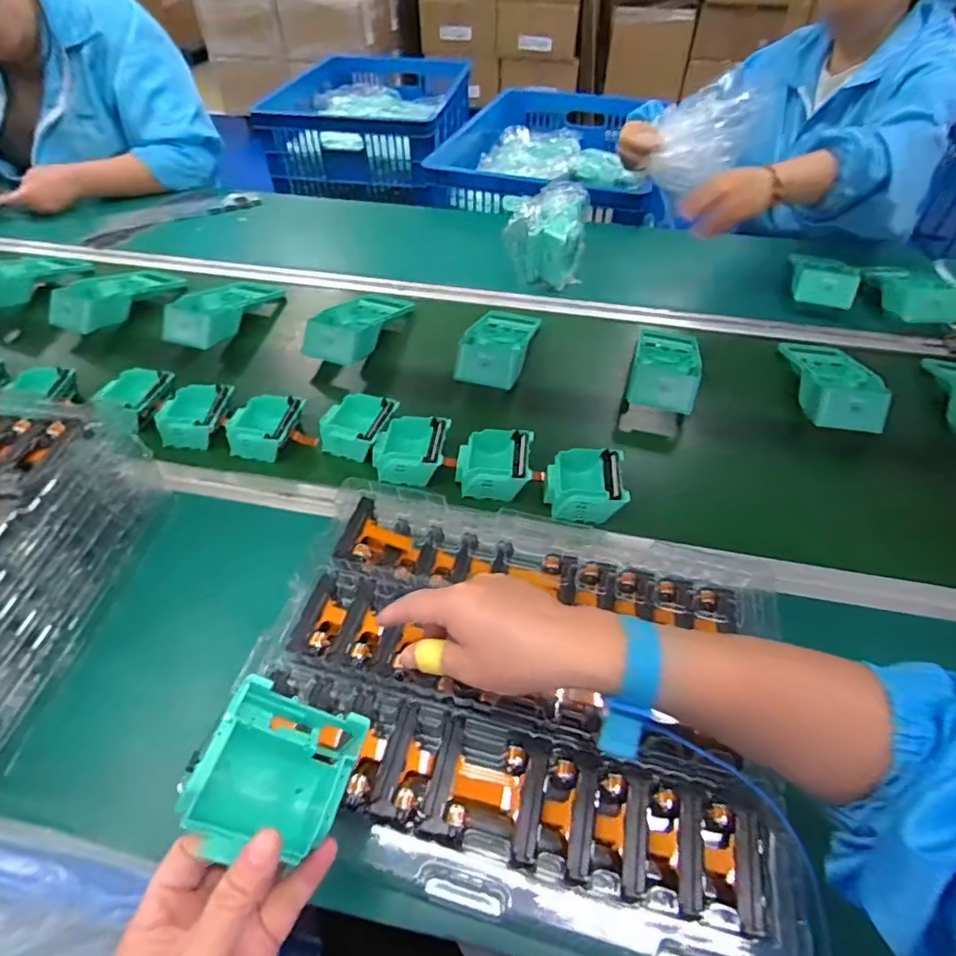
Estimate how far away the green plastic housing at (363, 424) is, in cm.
63.8
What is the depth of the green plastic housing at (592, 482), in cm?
57.9
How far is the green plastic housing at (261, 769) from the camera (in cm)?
27.8
